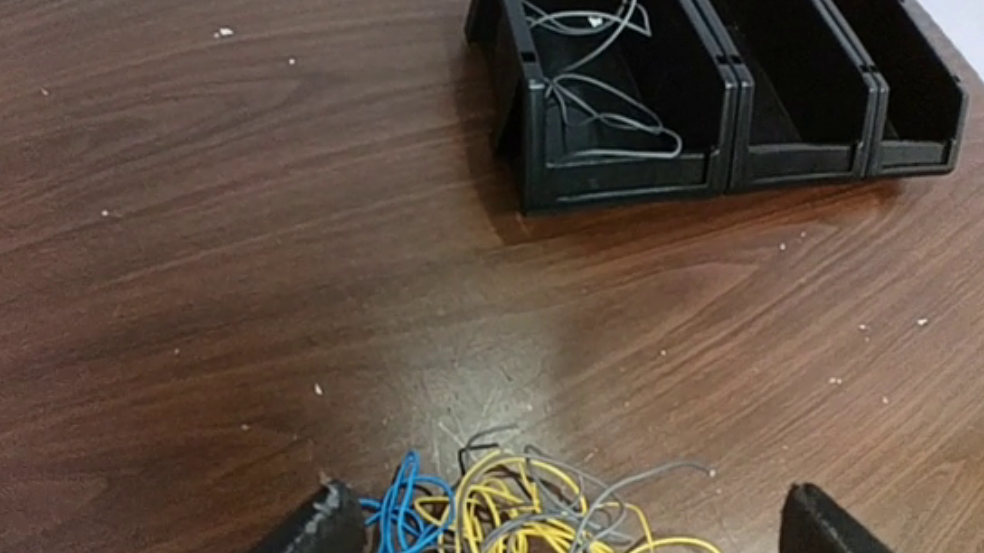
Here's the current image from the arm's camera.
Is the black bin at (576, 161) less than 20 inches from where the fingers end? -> Yes.
